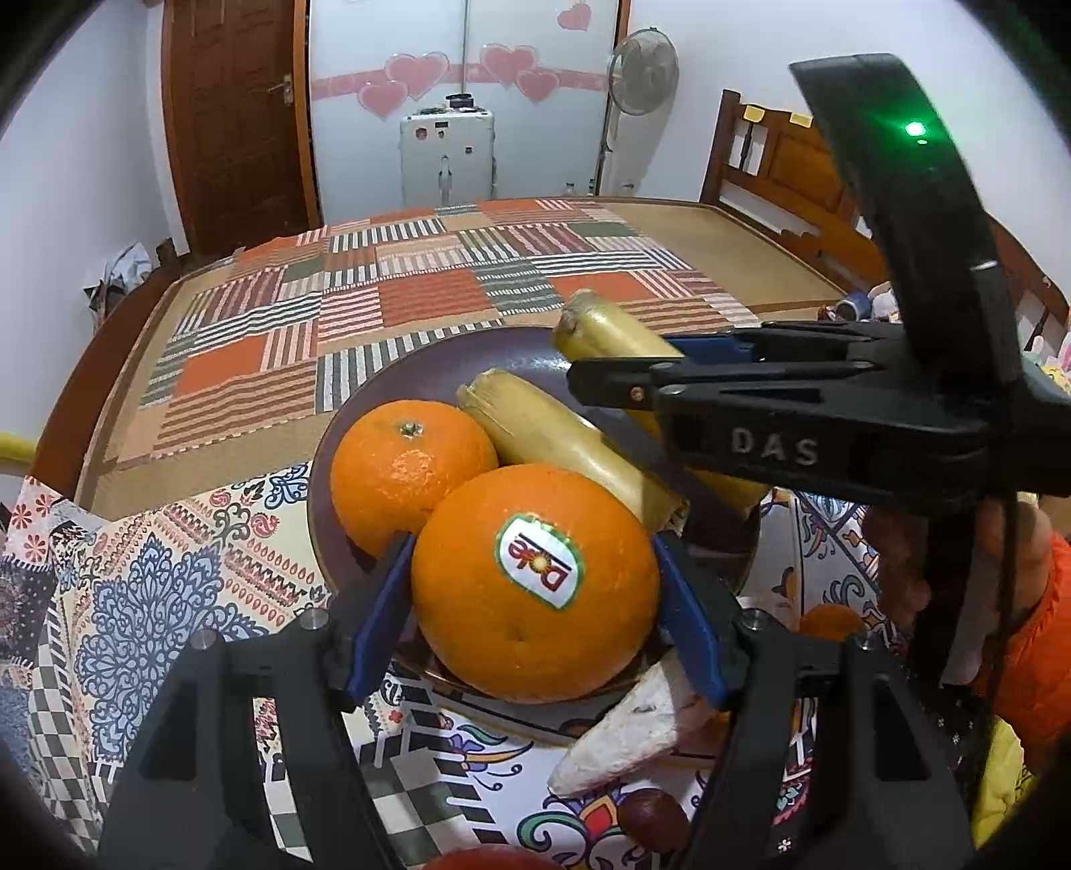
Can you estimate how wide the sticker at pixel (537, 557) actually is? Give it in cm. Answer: 2.1 cm
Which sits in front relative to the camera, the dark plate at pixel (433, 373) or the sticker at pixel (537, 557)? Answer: The sticker
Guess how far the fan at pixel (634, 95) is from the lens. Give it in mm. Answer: 1217 mm
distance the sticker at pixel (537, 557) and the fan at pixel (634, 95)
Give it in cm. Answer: 183.4 cm
